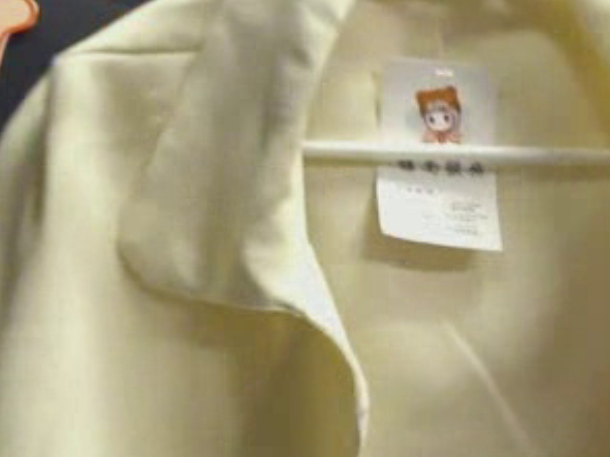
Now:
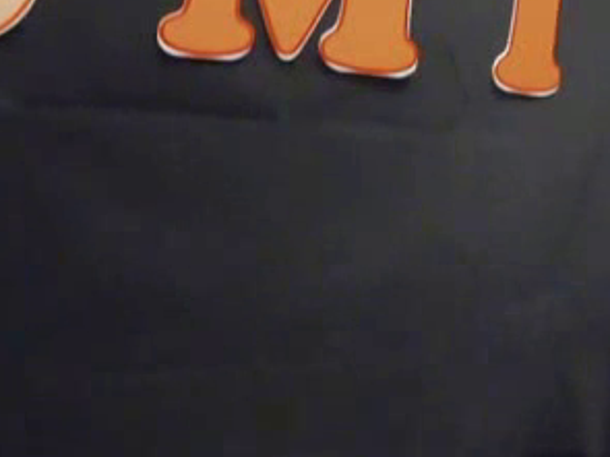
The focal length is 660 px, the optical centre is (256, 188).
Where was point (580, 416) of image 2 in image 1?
out of view
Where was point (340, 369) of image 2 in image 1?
out of view
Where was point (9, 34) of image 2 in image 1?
out of view
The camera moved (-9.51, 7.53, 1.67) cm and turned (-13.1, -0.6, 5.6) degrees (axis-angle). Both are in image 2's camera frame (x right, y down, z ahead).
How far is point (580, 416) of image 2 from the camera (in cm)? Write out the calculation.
In image 1: out of view, so can't triangulate
Estimated depth ≈ 103.2 cm
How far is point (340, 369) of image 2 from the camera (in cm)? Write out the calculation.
In image 1: out of view, so can't triangulate
Estimated depth ≈ 90.3 cm
